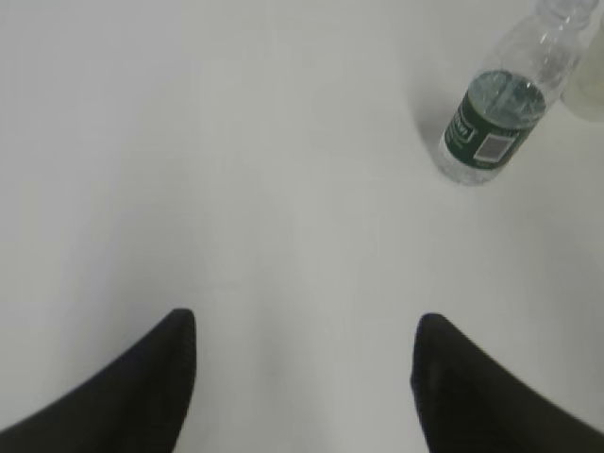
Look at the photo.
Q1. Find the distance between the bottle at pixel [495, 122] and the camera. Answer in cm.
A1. 31.8 cm.

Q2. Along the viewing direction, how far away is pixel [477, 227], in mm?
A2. 373 mm.

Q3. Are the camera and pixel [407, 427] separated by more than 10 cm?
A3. Yes.

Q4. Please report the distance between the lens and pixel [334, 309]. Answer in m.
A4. 0.334 m.

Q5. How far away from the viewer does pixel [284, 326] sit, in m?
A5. 0.326 m.

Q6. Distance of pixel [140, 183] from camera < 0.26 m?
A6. No.

